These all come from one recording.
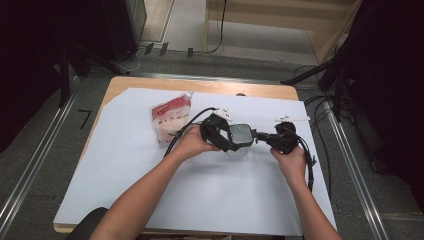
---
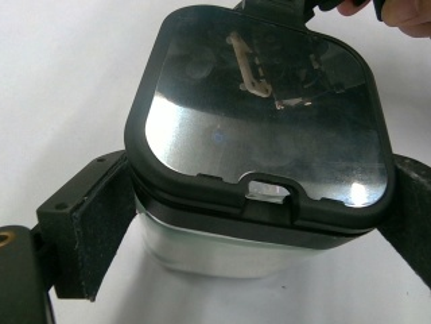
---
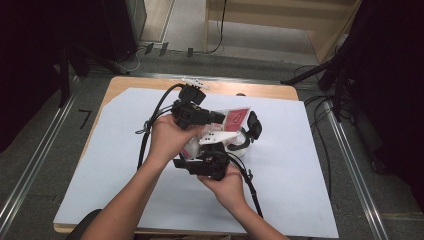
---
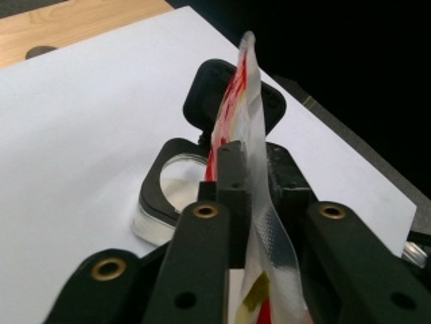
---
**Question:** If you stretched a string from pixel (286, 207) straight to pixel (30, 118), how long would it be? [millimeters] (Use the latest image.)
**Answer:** 318 millimeters.

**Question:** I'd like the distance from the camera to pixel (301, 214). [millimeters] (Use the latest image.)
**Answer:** 80 millimeters.

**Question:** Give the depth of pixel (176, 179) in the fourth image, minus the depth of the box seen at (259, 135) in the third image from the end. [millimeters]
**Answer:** 260 millimeters.

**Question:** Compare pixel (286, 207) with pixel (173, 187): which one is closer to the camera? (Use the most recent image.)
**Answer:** Pixel (286, 207).

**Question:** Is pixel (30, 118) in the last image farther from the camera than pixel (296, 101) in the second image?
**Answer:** Yep.

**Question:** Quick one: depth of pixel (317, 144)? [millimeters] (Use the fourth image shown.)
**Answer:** 436 millimeters.

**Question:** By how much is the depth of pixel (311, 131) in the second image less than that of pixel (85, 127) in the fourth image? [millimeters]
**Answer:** 250 millimeters.

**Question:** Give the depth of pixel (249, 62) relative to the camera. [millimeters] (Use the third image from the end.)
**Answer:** 84 millimeters.

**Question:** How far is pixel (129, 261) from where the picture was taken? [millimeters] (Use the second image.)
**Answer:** 139 millimeters.

